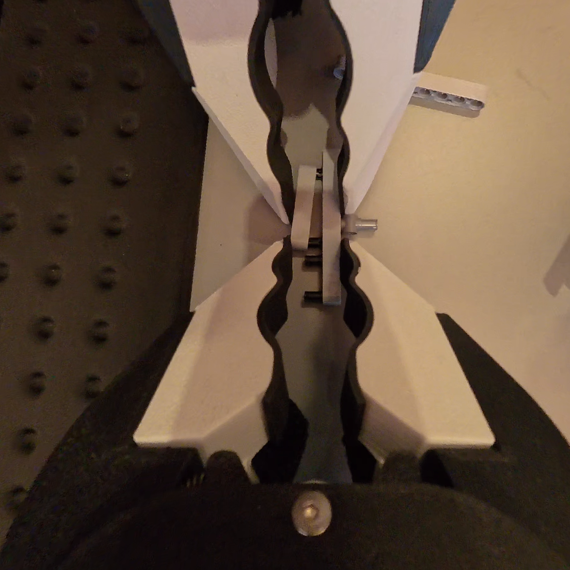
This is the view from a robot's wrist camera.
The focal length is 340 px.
What's the distance from my viewpoint to the grey holed beam located at (451, 98)? Tell me briefly.
Answer: The grey holed beam located at (451, 98) is at a depth of 14.9 centimetres.
What's the distance from my viewpoint to the axle pin located at (365, 224)? Tell me briefly.
Answer: The axle pin located at (365, 224) is at a depth of 14.9 centimetres.
What's the distance from my viewpoint to the dark studded baseplate located at (40, 178)? Tell me briefly.
Answer: The dark studded baseplate located at (40, 178) is at a depth of 15.6 centimetres.
What's the distance from my viewpoint to the beams located at (329, 266)? Tell me briefly.
Answer: The beams located at (329, 266) is at a depth of 14.6 centimetres.
